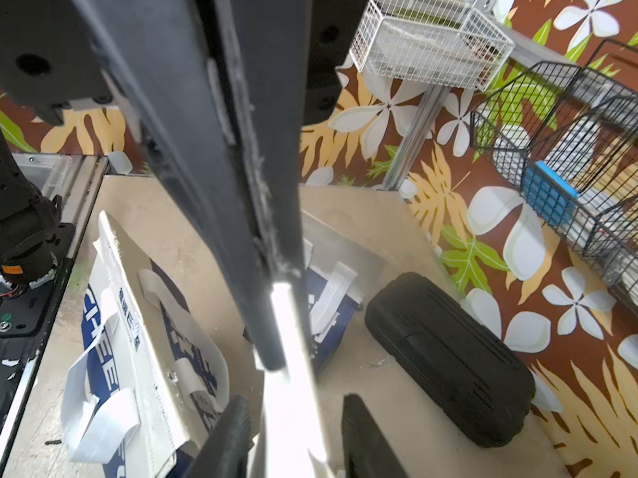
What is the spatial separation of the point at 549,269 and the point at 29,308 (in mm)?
794

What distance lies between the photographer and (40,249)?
43.0 cm

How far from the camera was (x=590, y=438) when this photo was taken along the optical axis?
0.510m

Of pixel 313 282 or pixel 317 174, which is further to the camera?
pixel 317 174

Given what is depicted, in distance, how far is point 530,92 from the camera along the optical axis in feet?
1.909

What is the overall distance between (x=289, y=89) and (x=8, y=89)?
0.067 metres

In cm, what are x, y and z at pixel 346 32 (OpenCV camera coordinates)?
(0.9, -6.5, 10.8)

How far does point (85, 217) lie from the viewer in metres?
0.563

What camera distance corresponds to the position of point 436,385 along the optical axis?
49.4 centimetres

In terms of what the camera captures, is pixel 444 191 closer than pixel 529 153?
No

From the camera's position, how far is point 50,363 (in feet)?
1.318

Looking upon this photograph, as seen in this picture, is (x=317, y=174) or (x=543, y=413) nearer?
(x=543, y=413)

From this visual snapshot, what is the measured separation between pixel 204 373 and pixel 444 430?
0.388 meters

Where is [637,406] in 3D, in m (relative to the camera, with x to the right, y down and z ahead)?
(0.410, 0.202, 0.460)

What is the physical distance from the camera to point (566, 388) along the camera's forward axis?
0.541 meters

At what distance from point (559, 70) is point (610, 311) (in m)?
0.329

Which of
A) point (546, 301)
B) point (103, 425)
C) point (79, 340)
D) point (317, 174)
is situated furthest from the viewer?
point (317, 174)

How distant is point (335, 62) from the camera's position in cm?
11.6

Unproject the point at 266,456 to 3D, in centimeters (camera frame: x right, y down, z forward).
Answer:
(-1.3, 4.8, 7.8)

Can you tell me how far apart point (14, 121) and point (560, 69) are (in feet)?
3.116

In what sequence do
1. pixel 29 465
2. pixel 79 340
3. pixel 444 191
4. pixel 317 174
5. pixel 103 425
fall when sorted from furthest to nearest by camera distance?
pixel 317 174 > pixel 444 191 > pixel 79 340 > pixel 29 465 > pixel 103 425

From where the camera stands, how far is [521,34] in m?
0.587

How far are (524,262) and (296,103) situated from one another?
0.650 m
